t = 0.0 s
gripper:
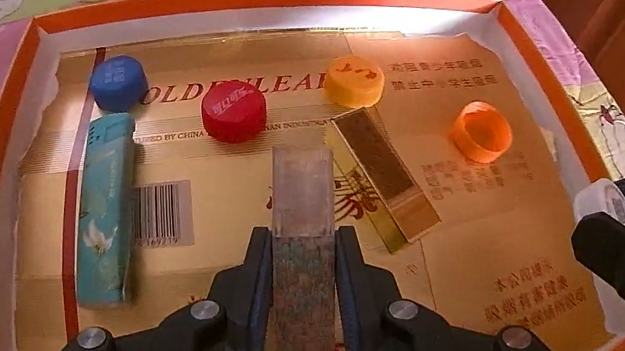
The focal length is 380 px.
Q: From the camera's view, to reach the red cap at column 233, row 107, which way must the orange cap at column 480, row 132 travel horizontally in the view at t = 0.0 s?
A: left
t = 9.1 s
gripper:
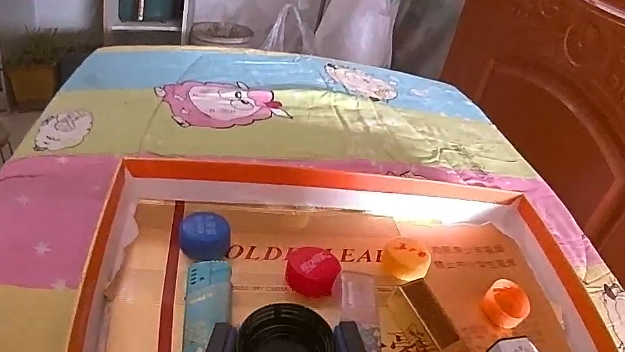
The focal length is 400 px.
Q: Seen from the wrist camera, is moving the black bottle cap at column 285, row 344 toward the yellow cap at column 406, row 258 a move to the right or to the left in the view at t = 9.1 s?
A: right
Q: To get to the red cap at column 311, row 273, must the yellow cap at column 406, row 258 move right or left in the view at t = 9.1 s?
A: left
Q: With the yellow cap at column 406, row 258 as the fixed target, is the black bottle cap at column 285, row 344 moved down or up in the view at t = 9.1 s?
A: up
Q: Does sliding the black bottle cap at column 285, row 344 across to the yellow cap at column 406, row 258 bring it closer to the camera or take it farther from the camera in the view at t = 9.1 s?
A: farther
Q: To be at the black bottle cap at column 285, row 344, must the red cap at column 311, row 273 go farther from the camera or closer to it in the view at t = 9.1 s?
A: closer
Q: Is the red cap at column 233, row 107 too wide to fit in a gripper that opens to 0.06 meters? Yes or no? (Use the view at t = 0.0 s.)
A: no
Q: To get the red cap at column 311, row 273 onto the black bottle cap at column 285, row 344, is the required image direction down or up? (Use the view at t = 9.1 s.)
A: down
